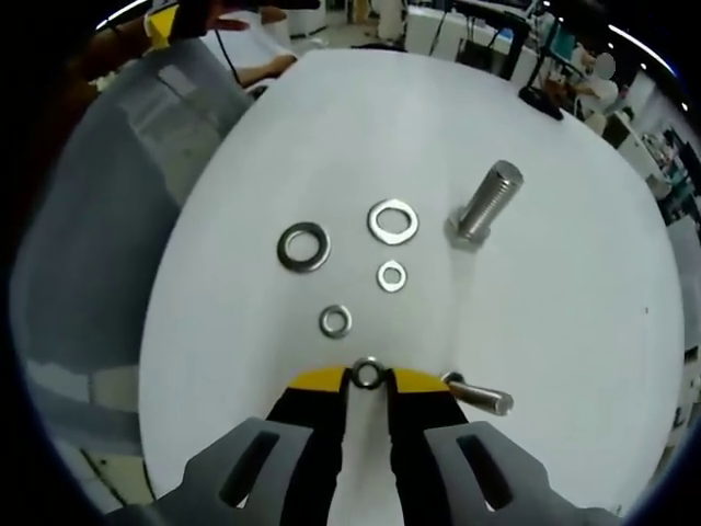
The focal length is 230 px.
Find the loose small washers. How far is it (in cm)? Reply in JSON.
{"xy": [335, 320], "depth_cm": 13.2}
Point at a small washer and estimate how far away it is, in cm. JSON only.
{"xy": [360, 376], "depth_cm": 12.0}
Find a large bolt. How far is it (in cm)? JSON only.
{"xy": [482, 206], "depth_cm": 11.4}
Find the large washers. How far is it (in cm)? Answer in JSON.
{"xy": [302, 246], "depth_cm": 14.9}
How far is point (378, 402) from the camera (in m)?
0.114
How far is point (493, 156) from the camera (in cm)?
18.5
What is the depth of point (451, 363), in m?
0.121
